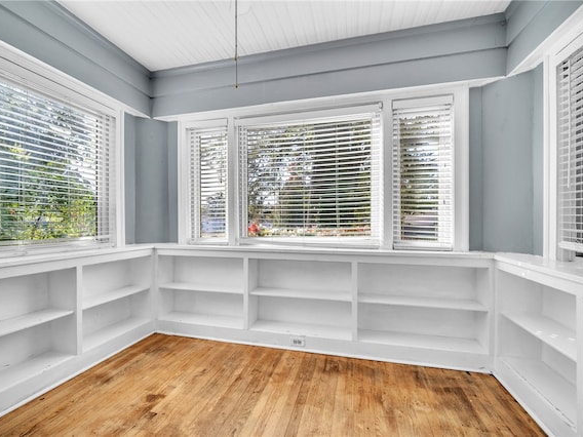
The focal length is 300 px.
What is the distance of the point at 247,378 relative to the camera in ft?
7.85

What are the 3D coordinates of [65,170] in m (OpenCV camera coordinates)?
(-2.05, -0.43, 2.60)

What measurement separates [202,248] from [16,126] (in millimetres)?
1826

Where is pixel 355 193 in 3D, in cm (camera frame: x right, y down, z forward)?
(64, -25, 301)

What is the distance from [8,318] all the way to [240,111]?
274 centimetres

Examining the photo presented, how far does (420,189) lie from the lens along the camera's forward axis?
2843 mm

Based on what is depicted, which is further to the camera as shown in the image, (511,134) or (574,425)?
(511,134)

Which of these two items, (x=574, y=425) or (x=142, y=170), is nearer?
(x=574, y=425)

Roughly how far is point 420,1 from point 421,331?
2860mm

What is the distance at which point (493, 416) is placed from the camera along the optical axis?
1962 millimetres

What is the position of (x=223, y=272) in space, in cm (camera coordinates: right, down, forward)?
(-80, 63, 341)

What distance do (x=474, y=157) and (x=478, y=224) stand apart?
60cm

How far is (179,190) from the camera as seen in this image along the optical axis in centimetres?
350

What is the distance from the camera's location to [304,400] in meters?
2.11

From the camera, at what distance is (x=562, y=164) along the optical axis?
218 cm

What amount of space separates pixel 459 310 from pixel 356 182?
4.98 feet

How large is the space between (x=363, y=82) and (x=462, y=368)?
8.82 feet

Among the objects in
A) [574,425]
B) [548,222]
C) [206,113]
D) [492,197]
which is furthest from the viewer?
[206,113]

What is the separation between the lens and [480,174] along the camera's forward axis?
8.88 feet

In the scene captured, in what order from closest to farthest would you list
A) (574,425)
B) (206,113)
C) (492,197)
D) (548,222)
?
(574,425), (548,222), (492,197), (206,113)

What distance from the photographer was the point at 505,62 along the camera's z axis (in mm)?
2553

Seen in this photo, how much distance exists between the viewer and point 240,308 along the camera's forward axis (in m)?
3.34
